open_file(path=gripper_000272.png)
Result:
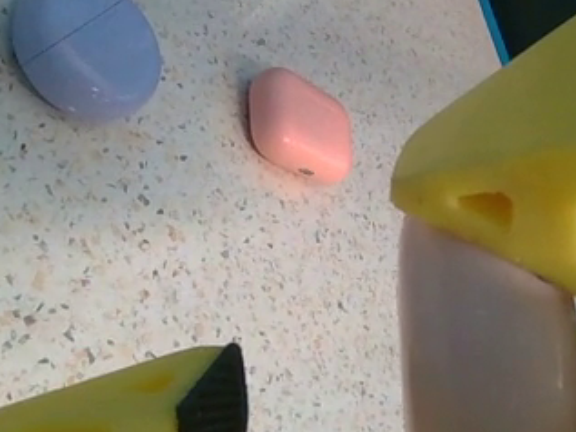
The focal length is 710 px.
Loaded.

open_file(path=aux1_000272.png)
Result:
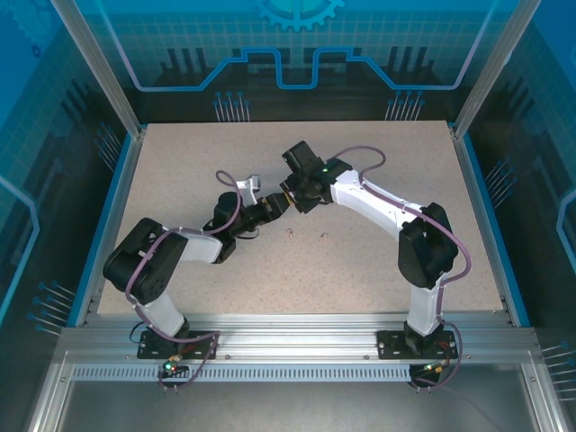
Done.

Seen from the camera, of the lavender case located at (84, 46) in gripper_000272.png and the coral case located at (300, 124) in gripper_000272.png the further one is the coral case.
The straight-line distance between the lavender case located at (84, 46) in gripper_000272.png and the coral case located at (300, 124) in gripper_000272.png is 10.6 cm.
